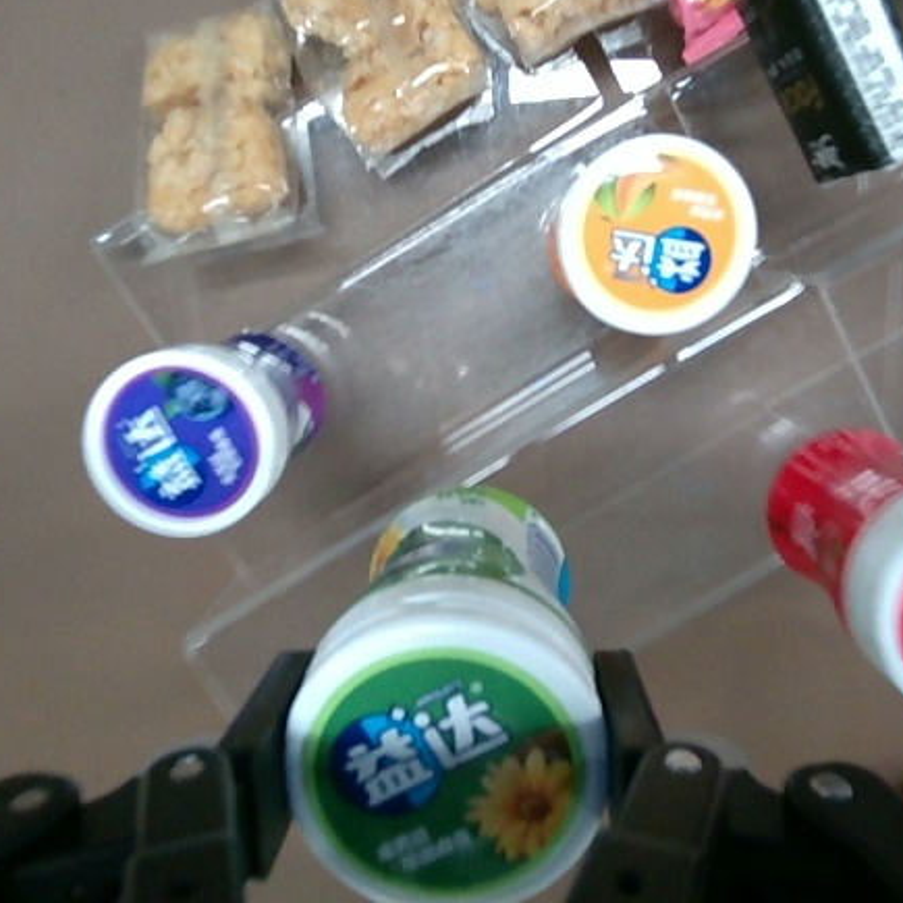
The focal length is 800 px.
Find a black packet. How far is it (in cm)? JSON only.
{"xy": [823, 25], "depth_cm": 23.9}
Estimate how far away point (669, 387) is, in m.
0.396
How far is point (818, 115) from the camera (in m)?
0.260
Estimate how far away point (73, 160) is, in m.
0.382
